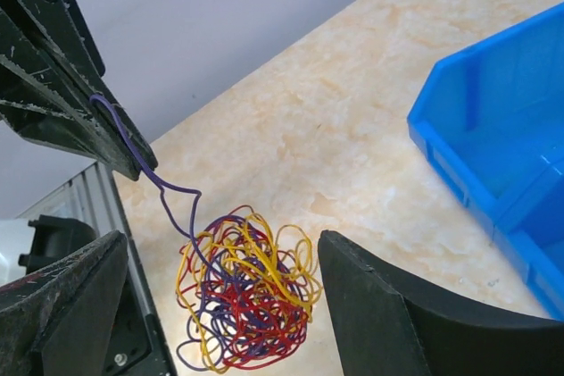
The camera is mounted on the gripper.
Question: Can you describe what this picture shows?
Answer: A tangle of red, yellow and purple strands sits between two dark gripper fingers, with a dark gripper-like part holding a purple strand at the upper left and a blue bin at the right.

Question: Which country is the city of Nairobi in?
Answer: Nairobi is in Kenya.

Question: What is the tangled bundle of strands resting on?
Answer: It is resting on a beige, mottled surface.

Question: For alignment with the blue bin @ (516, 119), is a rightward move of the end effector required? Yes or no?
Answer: Yes

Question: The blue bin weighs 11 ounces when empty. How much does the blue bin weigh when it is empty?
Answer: 11 ounces

